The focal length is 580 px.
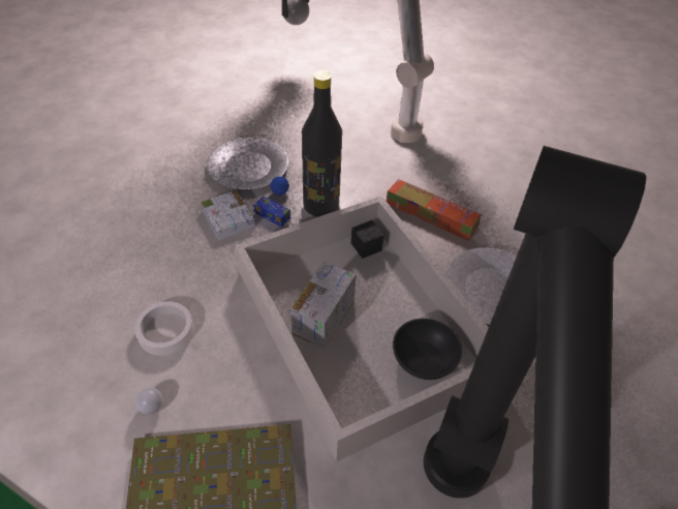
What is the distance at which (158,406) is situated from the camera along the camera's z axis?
0.871 meters

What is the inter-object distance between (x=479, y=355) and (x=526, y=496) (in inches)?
12.50

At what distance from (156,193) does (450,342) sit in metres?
0.680

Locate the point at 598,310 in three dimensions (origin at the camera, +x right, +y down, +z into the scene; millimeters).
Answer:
(193, 42, 435)

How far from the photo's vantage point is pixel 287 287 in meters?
1.055

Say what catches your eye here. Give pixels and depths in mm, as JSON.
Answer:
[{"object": "ball", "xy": [297, 10], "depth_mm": 1347}, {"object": "block", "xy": [367, 239], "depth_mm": 1079}, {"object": "bowl", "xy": [427, 349], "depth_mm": 973}]

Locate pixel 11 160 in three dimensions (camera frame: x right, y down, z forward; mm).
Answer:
(-731, -209, 1270)

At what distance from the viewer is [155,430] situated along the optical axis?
86.9cm

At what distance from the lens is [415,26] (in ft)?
3.839

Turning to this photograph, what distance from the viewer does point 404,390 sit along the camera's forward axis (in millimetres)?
925

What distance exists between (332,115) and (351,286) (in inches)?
12.10

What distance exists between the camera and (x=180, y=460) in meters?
0.823

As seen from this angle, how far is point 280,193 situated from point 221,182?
0.131 metres

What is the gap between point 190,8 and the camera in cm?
176.4

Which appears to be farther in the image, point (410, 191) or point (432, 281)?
point (410, 191)

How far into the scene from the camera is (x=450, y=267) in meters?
1.080

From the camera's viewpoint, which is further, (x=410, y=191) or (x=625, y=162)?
(x=625, y=162)

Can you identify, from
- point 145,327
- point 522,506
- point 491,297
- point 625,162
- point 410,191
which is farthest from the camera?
point 625,162
